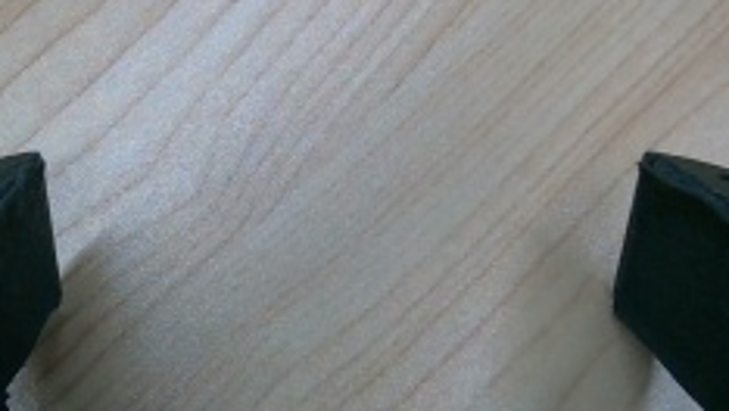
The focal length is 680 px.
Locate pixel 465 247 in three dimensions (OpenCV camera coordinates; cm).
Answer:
(1.5, 0.6, 10.5)

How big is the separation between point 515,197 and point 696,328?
3.6cm

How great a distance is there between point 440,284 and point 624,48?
0.183 feet

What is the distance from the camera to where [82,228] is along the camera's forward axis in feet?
0.328

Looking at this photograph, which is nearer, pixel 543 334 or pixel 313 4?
pixel 543 334

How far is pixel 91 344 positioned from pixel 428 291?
0.050m

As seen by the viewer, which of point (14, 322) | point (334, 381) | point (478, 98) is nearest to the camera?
point (14, 322)

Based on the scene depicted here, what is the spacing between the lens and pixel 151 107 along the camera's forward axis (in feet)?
0.360

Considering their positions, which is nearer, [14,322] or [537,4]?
[14,322]

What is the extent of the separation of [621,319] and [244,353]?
55 mm

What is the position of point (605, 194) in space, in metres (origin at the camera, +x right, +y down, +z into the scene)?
(0.038, -0.002, 0.111)

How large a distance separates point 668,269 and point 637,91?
0.046 meters

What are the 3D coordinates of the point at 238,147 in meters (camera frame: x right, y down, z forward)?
(-0.021, -0.009, 0.108)

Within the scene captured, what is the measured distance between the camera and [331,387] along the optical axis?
0.095 metres

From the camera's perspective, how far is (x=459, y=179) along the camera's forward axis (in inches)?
4.33

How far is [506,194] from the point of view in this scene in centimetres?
11.0

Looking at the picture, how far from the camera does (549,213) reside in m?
0.109

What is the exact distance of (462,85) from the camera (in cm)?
11.7

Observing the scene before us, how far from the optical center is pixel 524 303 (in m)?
0.103

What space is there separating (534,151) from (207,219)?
0.054 metres

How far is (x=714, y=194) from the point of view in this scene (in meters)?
0.078

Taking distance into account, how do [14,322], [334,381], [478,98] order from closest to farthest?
1. [14,322]
2. [334,381]
3. [478,98]
